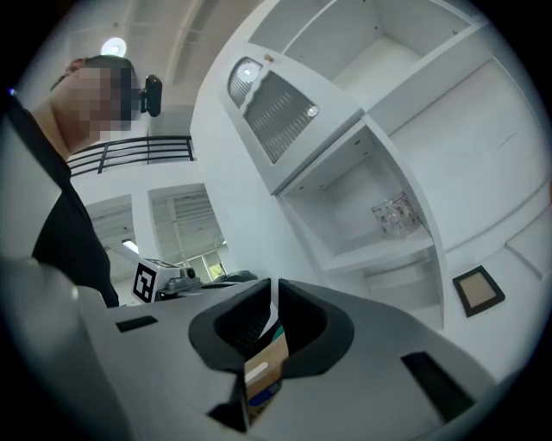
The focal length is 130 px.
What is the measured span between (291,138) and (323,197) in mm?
276

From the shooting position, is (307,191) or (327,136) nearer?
(327,136)

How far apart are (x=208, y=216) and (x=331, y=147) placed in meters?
3.305

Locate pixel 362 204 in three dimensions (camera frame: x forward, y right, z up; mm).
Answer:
(418, 309, 49)

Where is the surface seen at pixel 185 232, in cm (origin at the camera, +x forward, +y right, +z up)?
(306.7, -243.7, -39.5)

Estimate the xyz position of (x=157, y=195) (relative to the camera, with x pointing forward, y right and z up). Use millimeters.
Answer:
(1418, -1633, 307)

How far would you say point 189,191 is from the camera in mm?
1734

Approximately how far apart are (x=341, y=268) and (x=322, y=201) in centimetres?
26.0

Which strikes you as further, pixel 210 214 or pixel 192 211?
pixel 210 214

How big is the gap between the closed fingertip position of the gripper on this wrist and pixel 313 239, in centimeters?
27.2

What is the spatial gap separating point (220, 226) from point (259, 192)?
1006 mm

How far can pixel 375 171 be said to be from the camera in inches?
14.25

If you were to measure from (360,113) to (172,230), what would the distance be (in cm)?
355.1

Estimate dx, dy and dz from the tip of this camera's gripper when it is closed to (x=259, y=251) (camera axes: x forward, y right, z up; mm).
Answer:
(929, -133, -221)

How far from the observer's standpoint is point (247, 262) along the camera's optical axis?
1.243 meters

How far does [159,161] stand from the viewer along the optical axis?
5.306 ft

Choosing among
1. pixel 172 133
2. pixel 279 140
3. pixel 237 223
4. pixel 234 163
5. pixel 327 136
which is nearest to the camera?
pixel 327 136

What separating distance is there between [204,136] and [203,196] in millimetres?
1144

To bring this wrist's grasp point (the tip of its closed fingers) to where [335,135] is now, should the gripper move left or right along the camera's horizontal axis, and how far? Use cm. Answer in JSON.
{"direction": "right", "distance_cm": 12.1}

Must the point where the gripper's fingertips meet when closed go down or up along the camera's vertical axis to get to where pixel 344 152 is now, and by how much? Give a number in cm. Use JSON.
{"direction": "up", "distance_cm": 20.4}

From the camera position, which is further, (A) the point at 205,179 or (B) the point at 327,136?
(A) the point at 205,179

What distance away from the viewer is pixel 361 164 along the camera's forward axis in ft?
1.271

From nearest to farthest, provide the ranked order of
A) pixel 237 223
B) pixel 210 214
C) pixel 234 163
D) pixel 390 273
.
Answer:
pixel 390 273, pixel 234 163, pixel 237 223, pixel 210 214

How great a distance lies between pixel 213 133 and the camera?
1.206 m

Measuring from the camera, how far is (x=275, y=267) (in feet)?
3.013

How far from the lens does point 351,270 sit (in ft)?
0.866

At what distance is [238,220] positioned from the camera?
1.176m
